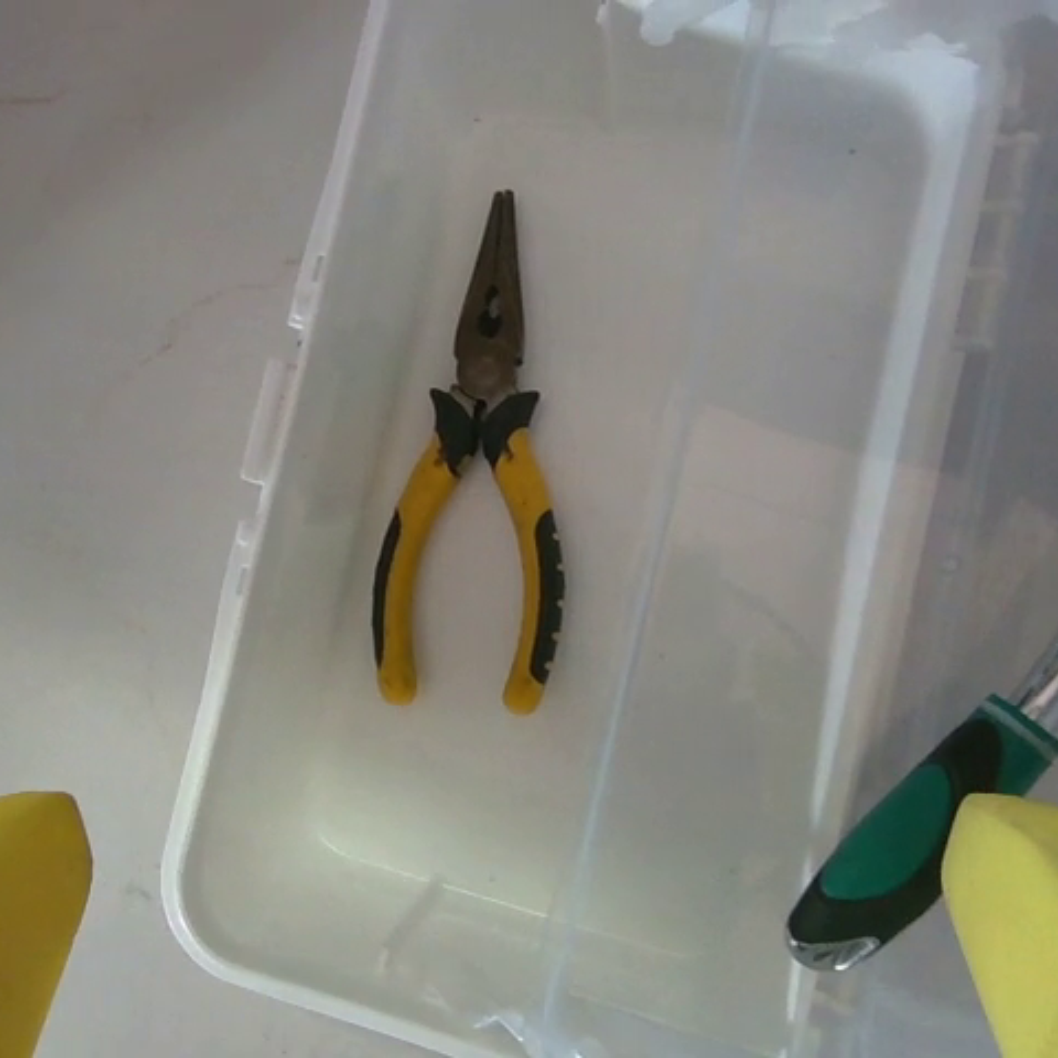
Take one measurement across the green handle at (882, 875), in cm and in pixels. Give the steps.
True size ≈ 6.3 cm
Endpoints: (801, 957), (1035, 723)
Size in pixels = √((1035 - 801)² + (957 - 723)²) = 331 px
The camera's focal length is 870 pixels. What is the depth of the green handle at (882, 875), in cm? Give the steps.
Distance = focal length · true size / size in pixels = 870 · 6.3 / 331 = 16.6 cm
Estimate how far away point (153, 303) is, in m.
0.30
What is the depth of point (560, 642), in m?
0.26
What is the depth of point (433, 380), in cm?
27.6
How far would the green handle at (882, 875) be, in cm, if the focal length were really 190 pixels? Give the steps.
Distance = focal length · true size / size in pixels = 190 · 6.3 / 331 = 3.6 cm
